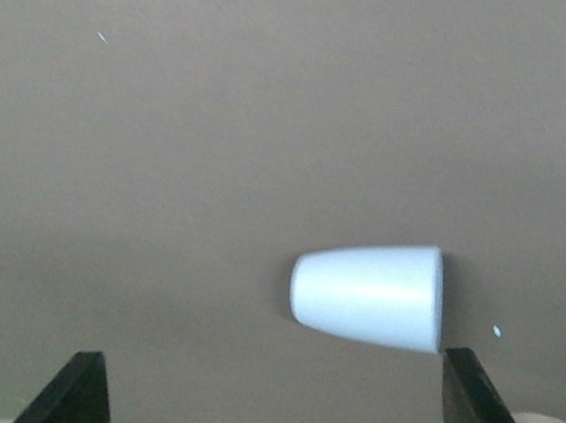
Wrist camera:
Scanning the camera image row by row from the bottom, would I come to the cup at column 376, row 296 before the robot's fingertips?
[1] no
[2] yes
1

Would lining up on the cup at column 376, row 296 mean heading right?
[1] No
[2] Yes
2

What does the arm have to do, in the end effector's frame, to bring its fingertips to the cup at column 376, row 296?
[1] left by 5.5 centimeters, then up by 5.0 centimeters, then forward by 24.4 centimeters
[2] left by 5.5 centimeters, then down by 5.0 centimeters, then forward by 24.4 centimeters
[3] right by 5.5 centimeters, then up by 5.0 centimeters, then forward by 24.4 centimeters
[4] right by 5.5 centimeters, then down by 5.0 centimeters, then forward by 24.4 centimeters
4

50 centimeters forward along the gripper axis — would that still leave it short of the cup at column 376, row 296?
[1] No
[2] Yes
1

